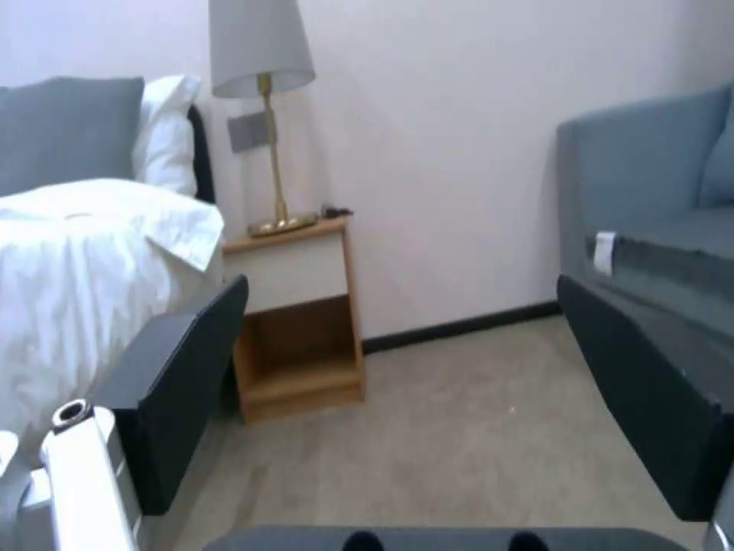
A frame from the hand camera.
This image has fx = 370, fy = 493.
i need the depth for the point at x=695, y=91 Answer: 4.1 ft
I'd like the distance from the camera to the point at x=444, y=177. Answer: 4.7 ft
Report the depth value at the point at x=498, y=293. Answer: 5.0 ft
